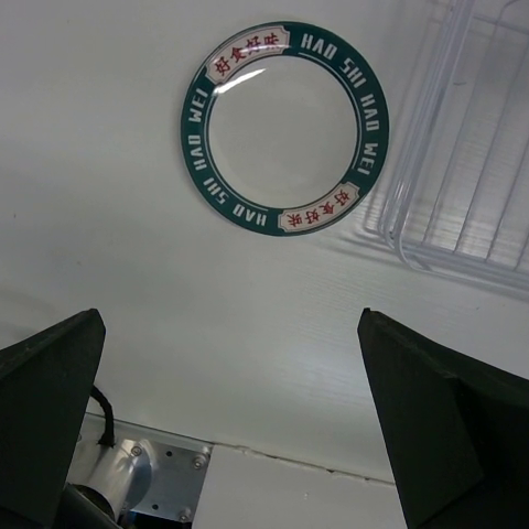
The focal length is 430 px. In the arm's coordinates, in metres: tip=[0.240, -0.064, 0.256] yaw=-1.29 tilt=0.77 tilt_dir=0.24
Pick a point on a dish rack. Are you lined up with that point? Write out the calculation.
Dish rack: at (490, 195)
Where the gripper would land if lowered vertically: (229, 257)
Offset right in the image ≈ 0.244 m
Offset up in the image ≈ 0.056 m
Image right, in the arm's axes = (cos(yaw), sin(yaw)) = (cos(-1.29), sin(-1.29)) = (0.277, -0.961)
Image up, in the arm's axes = (-sin(yaw), cos(yaw)) = (0.961, 0.277)
Move = offset right × image right + offset up × image up = 0.244 × (0.277, -0.961) + 0.056 × (0.961, 0.277) = (0.121, -0.219) m
Target = tip + move = (0.240, -0.064) + (0.121, -0.219) = (0.361, -0.283) m
Length of the move = √(0.121² + (-0.219)²) = 0.250 m
Lined up (within 0.02 m)? 0.250 ≥ 0.02, so no
